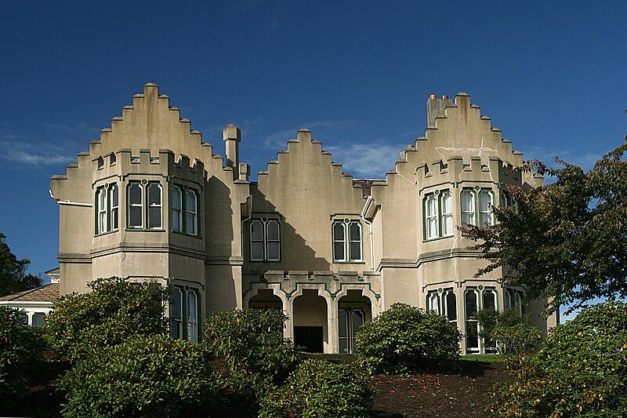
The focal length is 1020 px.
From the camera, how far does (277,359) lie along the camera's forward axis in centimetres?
2562

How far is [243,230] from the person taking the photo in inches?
1665

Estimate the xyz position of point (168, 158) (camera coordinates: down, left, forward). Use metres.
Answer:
(-1.82, 5.24, 36.91)

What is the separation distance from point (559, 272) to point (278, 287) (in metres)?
13.0

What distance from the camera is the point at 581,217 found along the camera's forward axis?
96.5 feet

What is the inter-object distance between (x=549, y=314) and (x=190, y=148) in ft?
55.9

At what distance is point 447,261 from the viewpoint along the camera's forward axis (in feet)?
125

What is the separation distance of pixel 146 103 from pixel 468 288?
14.6 meters

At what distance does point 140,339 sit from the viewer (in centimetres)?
2412

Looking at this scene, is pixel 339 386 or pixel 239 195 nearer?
pixel 339 386

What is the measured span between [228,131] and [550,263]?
18.1 meters

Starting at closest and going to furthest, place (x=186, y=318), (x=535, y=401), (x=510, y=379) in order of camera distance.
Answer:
(x=535, y=401)
(x=510, y=379)
(x=186, y=318)

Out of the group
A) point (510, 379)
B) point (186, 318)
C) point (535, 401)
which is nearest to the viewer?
point (535, 401)

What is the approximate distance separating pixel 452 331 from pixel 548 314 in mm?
3106

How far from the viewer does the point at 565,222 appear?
28500 millimetres

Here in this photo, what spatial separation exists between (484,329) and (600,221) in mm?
7951

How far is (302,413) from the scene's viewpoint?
22.6 metres

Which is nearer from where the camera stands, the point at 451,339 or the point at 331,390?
the point at 331,390

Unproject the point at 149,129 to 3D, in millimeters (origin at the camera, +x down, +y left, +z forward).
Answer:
(-3189, 6549, 40656)

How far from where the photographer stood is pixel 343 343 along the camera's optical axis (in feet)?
137

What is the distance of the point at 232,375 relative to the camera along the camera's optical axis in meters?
25.5

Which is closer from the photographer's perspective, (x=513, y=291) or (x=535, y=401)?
(x=535, y=401)

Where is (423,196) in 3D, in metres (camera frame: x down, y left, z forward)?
(-0.49, -4.29, 39.72)
